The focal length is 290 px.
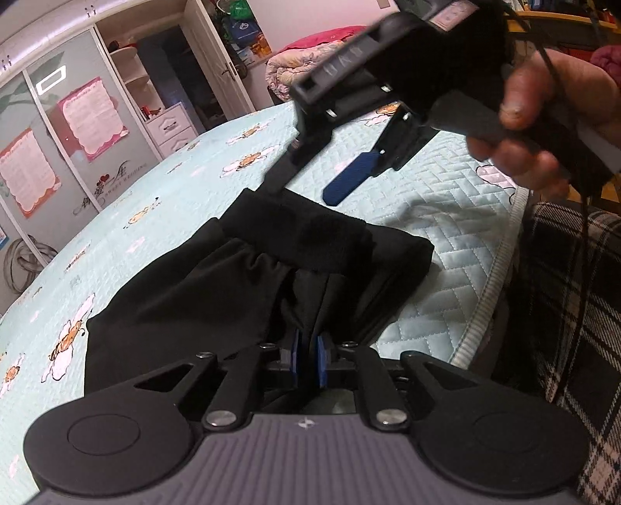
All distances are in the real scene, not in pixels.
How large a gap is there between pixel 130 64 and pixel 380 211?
305.2cm

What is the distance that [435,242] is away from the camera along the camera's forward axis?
0.686 ft

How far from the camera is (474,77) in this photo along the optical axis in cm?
11.7

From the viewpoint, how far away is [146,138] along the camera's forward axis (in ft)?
6.576

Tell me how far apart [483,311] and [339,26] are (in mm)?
2363

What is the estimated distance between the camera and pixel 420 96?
0.434 feet

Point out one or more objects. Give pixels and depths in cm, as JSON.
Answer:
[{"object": "wardrobe", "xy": [78, 128], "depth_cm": 157.7}, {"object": "black garment", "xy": [233, 288], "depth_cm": 19.6}, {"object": "bed", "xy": [446, 202], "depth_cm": 23.7}]

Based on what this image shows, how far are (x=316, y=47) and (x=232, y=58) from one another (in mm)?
1459

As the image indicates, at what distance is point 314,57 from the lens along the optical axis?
1.354m

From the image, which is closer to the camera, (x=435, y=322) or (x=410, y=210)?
(x=435, y=322)

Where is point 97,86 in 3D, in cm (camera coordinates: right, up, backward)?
(-169.1, 146.5, -155.5)

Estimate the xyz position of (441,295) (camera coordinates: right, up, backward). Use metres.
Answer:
(0.088, -0.019, -0.174)

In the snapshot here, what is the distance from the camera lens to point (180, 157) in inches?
46.35

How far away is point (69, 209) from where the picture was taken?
1.720 meters

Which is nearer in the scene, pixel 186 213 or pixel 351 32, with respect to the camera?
pixel 186 213

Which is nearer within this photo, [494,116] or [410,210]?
[494,116]

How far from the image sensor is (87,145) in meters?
1.681

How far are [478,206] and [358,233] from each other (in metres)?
0.125
